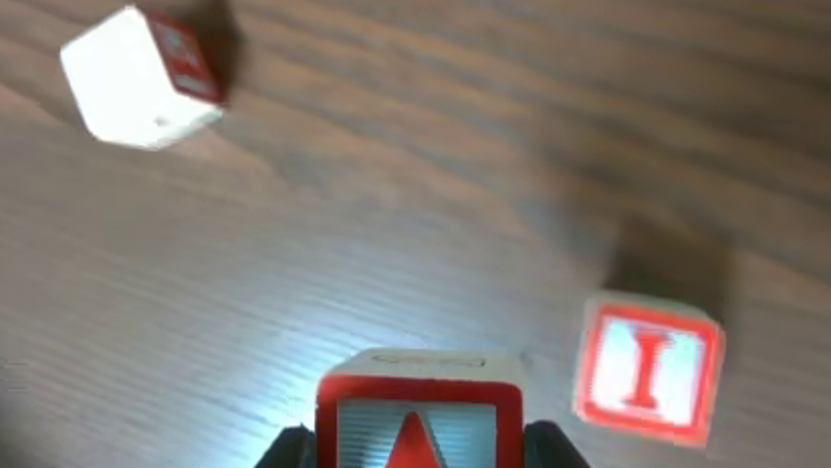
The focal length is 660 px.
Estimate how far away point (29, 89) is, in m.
0.234
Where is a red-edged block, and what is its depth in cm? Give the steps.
Location: (650, 341)
Opposite edges: (581, 357), (716, 379)
Apparent span = √((716 − 581)² + (379 − 357)²) = 137 px
Actual span ≈ 3.1 cm
Distance from the camera = focal length × actual span ÷ apparent span = 660 × 3.1 ÷ 137 = 14.9 cm
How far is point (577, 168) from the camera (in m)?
0.189
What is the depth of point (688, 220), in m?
0.182
